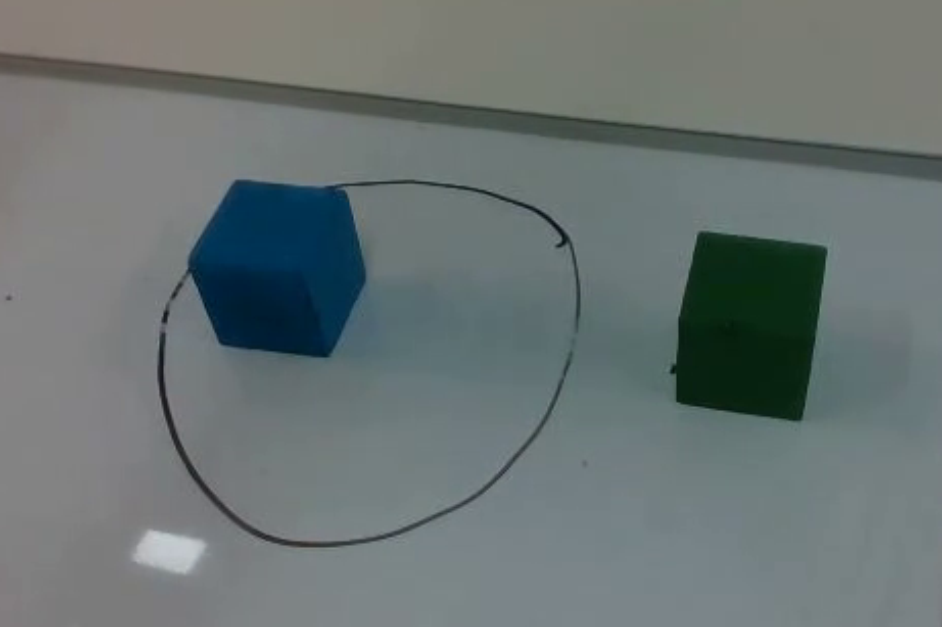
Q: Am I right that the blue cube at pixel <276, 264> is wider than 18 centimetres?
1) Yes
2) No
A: 2) No
